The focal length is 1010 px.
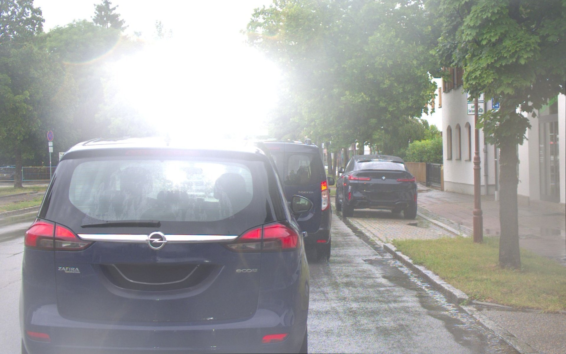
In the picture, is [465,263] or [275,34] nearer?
[465,263]

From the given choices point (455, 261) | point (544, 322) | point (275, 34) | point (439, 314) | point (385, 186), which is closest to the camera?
point (544, 322)

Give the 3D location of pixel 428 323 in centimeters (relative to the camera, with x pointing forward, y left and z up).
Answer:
(934, -137, -138)

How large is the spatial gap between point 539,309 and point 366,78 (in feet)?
92.5

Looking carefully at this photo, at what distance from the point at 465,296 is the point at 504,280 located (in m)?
1.29

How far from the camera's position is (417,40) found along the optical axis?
3946 cm

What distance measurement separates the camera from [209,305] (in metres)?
5.70

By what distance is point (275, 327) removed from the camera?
576 cm

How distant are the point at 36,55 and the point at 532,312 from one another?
33.6 metres

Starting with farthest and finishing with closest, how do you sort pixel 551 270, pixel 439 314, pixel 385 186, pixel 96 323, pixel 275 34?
1. pixel 275 34
2. pixel 385 186
3. pixel 551 270
4. pixel 439 314
5. pixel 96 323

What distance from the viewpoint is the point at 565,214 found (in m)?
24.3

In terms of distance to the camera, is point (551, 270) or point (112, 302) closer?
point (112, 302)

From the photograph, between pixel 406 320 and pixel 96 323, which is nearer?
pixel 96 323

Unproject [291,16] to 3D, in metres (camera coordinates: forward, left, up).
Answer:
(41.40, -0.41, 6.40)

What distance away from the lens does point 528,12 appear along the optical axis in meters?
12.9

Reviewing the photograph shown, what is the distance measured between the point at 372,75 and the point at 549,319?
29.1 m

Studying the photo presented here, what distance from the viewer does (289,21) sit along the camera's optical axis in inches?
1516

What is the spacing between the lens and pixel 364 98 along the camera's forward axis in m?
36.2

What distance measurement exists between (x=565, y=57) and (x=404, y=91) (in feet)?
81.8

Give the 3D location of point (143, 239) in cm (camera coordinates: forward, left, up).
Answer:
(578, 79, -38)

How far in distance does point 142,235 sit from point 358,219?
779 inches

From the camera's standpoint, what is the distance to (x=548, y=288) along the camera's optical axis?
11.1 meters

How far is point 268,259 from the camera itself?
18.8ft
